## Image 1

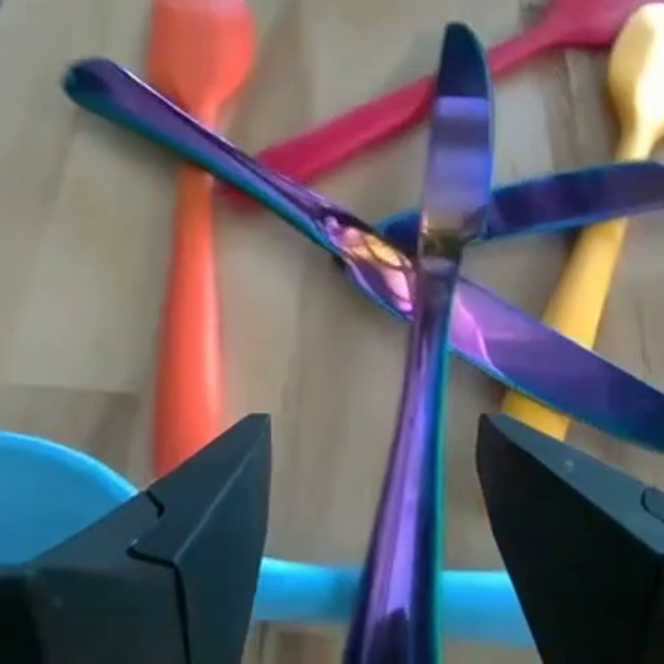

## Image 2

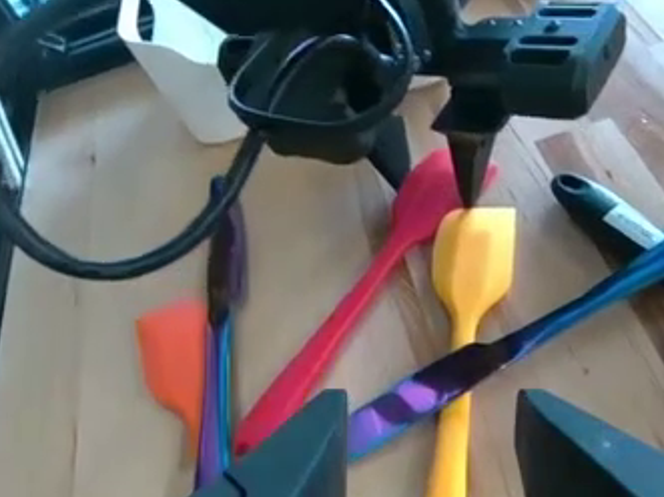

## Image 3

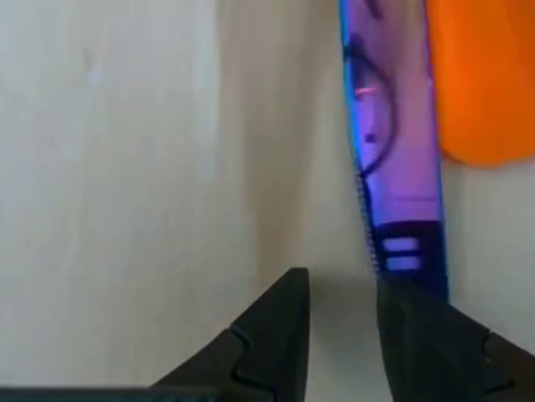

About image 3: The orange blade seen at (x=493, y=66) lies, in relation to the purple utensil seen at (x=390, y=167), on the right side of it in the image.
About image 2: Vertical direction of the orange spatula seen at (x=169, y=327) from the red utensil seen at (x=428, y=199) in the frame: down
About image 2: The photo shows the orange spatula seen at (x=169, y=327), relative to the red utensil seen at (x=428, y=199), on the left.
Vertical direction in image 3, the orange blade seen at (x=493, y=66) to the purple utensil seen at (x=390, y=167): down.
